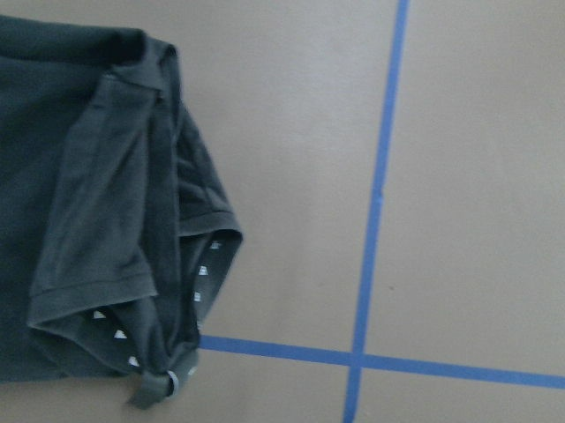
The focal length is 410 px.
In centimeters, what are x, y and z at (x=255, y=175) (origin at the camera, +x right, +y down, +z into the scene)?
(-2.2, -2.7, 31.9)

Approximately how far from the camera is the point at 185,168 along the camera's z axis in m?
0.30

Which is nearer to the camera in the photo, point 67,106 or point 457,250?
point 67,106

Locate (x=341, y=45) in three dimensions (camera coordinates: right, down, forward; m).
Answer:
(0.049, -0.141, 0.347)

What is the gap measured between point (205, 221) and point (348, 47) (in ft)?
0.63

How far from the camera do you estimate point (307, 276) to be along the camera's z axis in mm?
311

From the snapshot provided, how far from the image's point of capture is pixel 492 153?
35.0 centimetres

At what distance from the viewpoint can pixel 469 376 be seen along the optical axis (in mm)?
316

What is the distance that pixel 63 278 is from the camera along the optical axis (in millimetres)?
247

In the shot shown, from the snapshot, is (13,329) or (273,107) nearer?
(13,329)

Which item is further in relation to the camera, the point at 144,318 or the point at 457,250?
the point at 457,250

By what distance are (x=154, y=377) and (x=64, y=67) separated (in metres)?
0.22

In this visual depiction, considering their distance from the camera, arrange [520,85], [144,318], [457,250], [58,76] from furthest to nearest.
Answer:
[520,85] → [457,250] → [58,76] → [144,318]

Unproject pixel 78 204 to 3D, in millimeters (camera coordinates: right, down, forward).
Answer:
(-128, -4, 254)

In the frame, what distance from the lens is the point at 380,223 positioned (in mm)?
326

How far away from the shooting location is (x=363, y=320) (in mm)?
312

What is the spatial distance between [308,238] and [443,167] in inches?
5.14

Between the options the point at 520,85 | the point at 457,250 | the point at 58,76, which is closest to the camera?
the point at 58,76

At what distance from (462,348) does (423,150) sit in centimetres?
16.2

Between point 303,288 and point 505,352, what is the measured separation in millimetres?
170

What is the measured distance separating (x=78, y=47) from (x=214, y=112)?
0.10 m

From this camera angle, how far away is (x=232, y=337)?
0.30 metres

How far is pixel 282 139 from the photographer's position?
32.7cm
